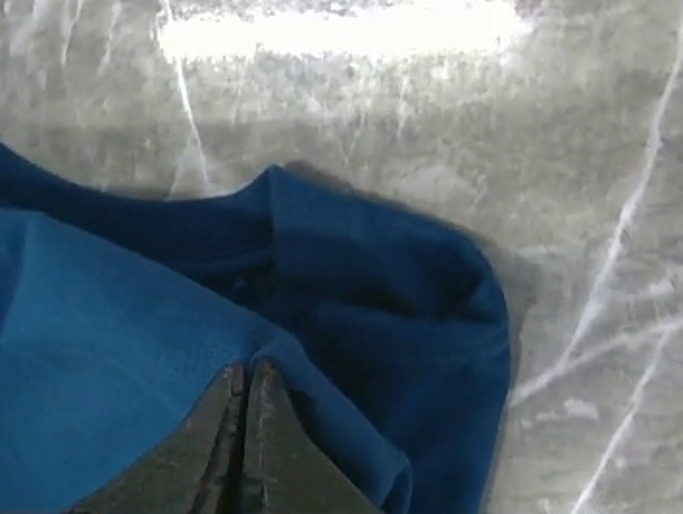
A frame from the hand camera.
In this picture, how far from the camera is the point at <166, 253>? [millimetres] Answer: It's 245 mm away.
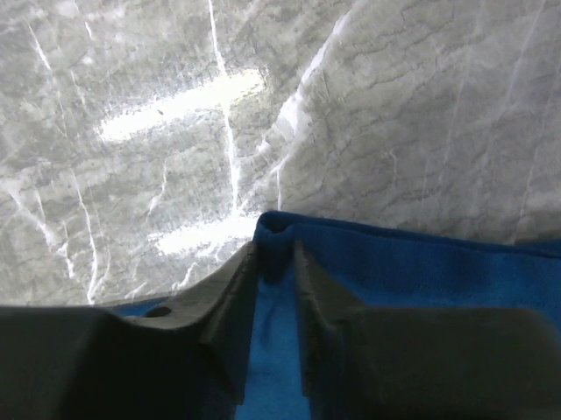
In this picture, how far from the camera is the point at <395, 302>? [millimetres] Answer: It's 148 mm away.
